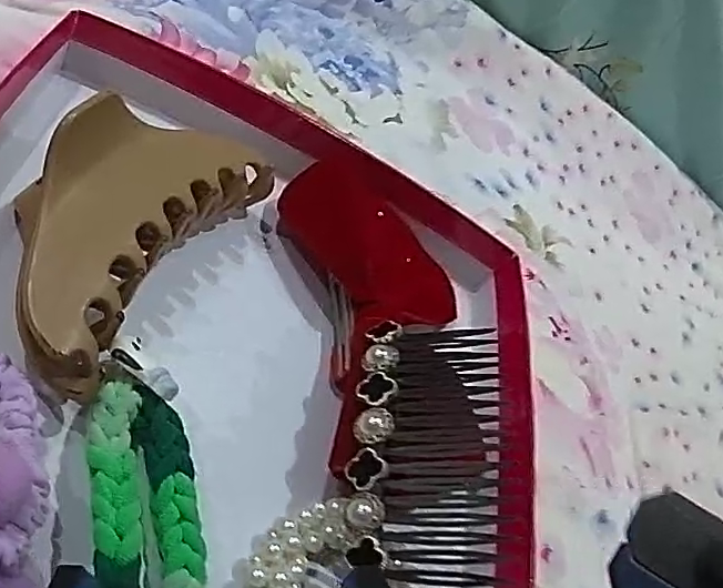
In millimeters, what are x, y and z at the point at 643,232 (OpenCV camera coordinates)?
(224, -54, 508)

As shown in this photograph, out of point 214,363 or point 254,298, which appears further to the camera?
point 254,298

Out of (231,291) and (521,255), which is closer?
(231,291)

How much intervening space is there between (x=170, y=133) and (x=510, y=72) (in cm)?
31.0

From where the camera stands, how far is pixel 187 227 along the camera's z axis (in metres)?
0.214

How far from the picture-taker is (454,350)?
0.252 meters

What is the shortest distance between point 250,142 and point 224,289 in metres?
0.070

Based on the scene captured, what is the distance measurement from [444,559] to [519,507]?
0.109 feet

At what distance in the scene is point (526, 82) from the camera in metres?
0.461

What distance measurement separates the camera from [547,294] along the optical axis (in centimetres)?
37.3

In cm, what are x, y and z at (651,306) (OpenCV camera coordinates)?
(20.9, 0.2, 46.1)

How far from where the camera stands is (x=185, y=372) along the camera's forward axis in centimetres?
19.8

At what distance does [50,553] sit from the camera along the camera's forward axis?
140mm

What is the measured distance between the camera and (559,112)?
1.569 ft

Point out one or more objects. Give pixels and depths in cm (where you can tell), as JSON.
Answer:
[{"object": "red velvet bow", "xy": [373, 246], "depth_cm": 25.5}, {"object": "braided green hair tie", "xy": [145, 524]}, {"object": "white pearl strand", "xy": [295, 568]}]

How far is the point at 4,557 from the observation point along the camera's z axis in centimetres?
11.9

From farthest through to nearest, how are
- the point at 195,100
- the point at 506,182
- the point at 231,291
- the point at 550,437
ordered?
the point at 506,182 → the point at 550,437 → the point at 195,100 → the point at 231,291

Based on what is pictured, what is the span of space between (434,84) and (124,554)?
0.345 meters
